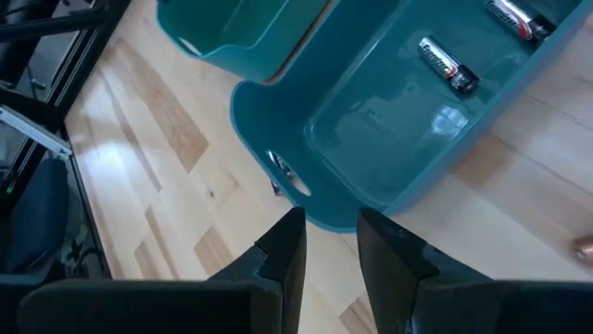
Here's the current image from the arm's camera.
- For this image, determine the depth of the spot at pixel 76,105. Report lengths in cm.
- Depth: 59.6 centimeters.
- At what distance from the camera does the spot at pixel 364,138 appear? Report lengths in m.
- I'd estimate 0.237 meters.
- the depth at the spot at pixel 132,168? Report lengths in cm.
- The depth is 42.6 centimeters.
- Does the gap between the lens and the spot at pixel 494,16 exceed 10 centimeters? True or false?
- true
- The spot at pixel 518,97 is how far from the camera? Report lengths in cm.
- 18.9 centimeters.
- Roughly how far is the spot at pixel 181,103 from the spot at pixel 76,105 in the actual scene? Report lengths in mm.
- I get 358 millimeters.
